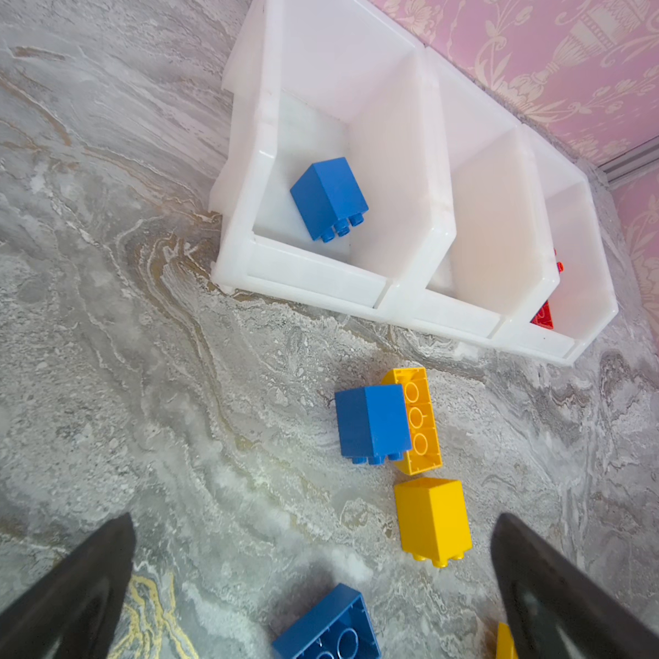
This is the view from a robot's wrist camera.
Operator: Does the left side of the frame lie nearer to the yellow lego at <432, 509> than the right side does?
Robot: no
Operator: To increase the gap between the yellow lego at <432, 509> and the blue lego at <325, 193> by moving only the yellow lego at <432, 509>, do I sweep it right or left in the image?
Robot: right
